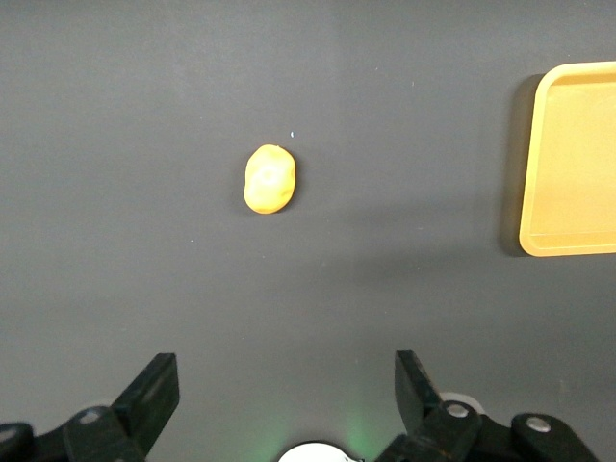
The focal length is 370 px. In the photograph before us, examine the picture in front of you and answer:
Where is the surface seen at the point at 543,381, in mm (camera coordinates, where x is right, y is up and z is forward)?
(407, -257, 648)

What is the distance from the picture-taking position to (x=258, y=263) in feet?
1.901

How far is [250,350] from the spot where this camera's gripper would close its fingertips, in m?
0.486

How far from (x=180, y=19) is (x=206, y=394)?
582 millimetres

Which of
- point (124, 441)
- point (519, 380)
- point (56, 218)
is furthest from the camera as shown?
point (519, 380)

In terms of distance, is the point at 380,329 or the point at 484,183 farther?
the point at 380,329

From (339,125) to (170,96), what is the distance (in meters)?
0.235

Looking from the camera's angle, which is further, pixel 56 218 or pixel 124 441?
pixel 56 218

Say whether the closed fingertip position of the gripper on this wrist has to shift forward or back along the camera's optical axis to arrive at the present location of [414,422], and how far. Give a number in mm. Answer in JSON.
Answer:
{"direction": "back", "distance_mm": 42}

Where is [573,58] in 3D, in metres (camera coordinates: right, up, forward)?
(0.353, 0.238, 0.498)

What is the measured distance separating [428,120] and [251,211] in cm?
28.4

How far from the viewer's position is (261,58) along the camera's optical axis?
0.495 metres

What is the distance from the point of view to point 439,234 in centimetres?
56.8

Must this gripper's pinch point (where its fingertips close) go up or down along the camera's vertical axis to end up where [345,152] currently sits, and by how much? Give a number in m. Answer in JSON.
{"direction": "up", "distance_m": 0.180}

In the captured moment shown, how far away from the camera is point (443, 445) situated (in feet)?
0.287

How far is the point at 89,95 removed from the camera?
50.5 cm

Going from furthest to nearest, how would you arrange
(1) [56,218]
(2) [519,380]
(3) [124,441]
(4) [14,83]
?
(2) [519,380] > (1) [56,218] > (4) [14,83] > (3) [124,441]

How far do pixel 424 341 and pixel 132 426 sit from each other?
57.6cm

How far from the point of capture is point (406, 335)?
0.618 metres

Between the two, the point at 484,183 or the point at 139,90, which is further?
the point at 484,183

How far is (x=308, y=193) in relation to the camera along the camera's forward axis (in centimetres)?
55.0

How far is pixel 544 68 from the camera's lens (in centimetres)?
50.1

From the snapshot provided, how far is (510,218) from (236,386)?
0.525m

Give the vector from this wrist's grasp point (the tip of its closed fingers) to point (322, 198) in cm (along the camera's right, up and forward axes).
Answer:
(2.8, 11.6, 38.7)

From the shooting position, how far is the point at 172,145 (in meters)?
0.526

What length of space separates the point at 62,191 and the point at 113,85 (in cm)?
17.4

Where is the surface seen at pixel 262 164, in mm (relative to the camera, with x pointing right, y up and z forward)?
(-65, 94, 495)
